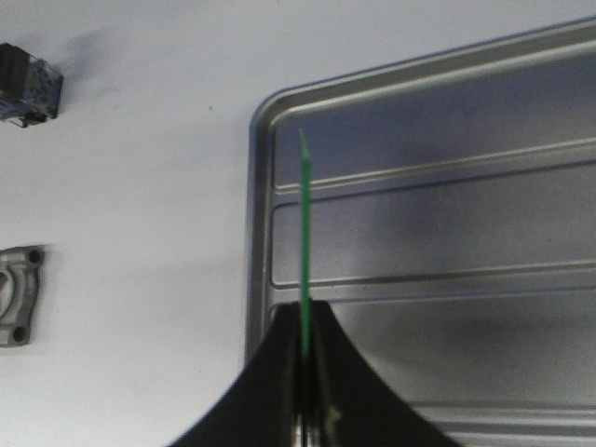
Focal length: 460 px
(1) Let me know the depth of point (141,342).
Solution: 21.8 centimeters
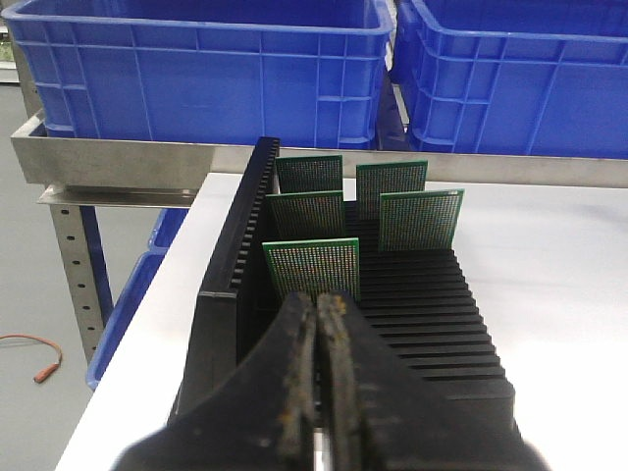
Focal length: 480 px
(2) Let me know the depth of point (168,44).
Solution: 52.7 centimeters
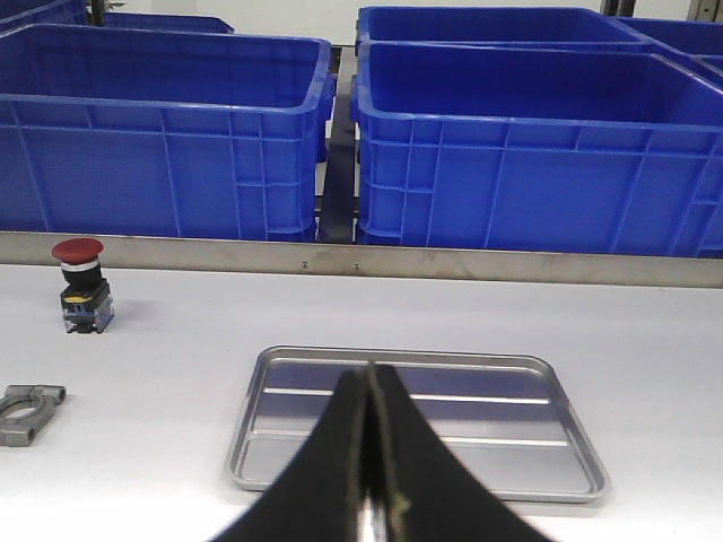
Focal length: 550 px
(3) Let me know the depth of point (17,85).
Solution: 74.5 centimeters
